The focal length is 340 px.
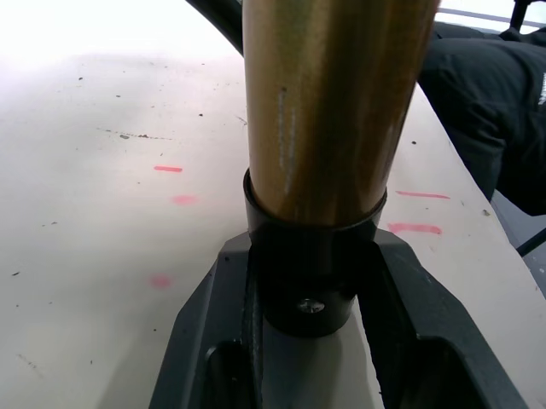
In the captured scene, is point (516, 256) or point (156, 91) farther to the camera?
point (156, 91)

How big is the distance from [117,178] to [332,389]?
4.18 inches

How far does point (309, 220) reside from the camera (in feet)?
0.21

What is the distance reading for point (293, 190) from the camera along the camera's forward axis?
61 mm

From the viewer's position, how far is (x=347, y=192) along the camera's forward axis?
0.06 m

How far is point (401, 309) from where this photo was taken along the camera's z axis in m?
0.06

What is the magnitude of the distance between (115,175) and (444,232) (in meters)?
0.13

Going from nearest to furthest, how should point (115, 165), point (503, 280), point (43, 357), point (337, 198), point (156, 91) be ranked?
point (337, 198) → point (43, 357) → point (503, 280) → point (115, 165) → point (156, 91)

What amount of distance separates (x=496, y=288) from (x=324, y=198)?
0.08m

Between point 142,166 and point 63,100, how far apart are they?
0.239ft

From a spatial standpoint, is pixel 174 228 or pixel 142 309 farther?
pixel 174 228

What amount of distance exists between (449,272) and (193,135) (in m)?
0.12

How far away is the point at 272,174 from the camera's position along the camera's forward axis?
2.44 inches

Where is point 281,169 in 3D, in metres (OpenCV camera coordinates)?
(0.001, -0.006, 0.060)

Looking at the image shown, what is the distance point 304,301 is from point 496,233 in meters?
0.09

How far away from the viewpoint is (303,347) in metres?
0.09

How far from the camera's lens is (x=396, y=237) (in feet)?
0.26

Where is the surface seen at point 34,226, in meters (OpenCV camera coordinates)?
(-0.082, 0.007, 0.111)

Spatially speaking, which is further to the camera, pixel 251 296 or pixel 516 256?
pixel 516 256

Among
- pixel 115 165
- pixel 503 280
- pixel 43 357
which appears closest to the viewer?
pixel 43 357

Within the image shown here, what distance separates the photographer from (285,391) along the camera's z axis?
8.0cm

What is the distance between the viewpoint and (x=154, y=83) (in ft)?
0.61

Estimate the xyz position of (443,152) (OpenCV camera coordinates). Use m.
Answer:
(0.081, -0.025, 0.161)
